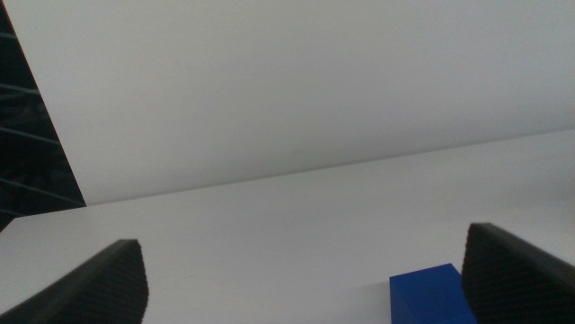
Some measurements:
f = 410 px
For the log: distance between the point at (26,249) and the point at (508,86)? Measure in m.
That's roughly 0.712 metres.

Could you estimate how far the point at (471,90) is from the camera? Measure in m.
It's 0.628 metres away.

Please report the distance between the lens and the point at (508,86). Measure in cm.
Looks like 63.5 centimetres.

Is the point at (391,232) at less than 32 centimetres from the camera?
no

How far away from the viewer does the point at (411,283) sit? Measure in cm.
29.1 centimetres, roughly.

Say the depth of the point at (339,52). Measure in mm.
572 millimetres, roughly.

